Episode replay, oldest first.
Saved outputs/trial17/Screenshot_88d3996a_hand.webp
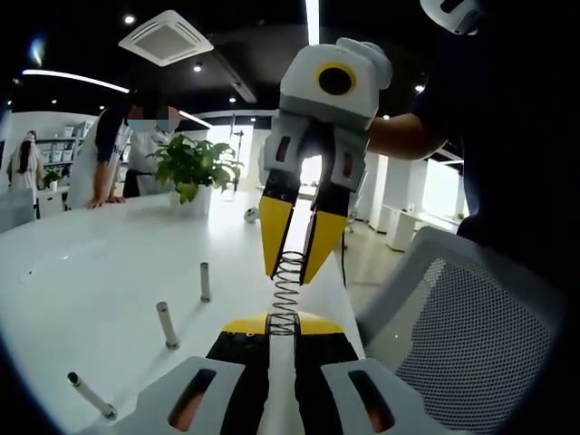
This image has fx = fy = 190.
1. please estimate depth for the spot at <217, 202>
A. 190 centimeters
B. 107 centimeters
B
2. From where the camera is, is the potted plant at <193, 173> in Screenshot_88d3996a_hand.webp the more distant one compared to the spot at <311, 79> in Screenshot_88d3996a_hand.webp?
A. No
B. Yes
B
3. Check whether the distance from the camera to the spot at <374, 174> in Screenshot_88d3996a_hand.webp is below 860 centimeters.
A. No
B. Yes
B
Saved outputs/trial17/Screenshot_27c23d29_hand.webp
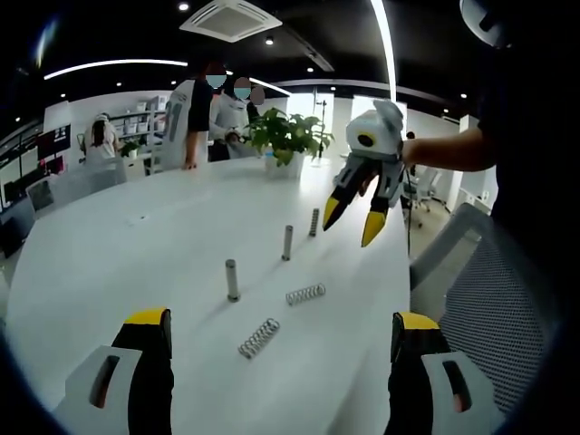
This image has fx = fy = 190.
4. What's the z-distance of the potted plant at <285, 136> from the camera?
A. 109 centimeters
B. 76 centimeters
B
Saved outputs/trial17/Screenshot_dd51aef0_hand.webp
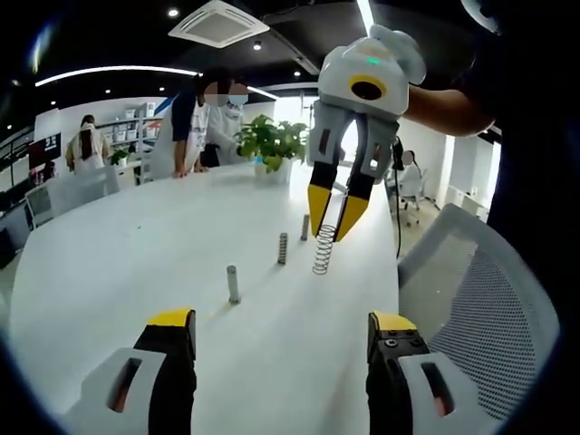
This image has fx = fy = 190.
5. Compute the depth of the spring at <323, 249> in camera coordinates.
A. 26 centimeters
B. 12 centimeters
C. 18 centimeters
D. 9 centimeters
C
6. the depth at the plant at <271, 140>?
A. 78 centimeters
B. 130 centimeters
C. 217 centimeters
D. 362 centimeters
A
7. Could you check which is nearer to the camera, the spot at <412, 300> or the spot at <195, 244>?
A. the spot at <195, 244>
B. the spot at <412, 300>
B
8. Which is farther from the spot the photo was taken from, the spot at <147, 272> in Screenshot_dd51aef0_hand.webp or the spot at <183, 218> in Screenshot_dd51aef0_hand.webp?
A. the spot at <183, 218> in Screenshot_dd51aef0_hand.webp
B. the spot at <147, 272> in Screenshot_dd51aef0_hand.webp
A
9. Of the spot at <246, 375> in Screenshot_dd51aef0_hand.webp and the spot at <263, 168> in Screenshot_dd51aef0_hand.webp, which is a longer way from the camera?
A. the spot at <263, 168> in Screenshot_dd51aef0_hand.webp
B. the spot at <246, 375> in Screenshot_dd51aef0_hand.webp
A
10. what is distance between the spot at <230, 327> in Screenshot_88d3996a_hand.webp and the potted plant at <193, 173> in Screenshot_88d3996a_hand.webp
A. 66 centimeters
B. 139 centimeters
A
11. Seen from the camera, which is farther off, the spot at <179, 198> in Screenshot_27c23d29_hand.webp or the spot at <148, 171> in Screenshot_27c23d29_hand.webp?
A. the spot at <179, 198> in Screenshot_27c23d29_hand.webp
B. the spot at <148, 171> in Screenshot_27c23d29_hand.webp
B
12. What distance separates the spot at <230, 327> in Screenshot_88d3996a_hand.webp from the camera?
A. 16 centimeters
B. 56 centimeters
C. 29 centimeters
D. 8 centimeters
D
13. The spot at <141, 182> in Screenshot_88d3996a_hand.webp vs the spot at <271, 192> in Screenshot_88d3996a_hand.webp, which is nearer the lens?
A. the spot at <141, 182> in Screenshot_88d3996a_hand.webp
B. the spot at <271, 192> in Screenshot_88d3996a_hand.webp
B
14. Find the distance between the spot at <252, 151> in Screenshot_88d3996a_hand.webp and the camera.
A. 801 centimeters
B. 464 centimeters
B
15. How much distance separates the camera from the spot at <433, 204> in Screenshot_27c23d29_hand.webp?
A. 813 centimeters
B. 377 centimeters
B
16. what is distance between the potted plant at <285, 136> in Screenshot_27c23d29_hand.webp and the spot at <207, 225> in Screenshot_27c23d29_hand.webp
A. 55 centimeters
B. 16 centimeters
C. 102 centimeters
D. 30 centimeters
A
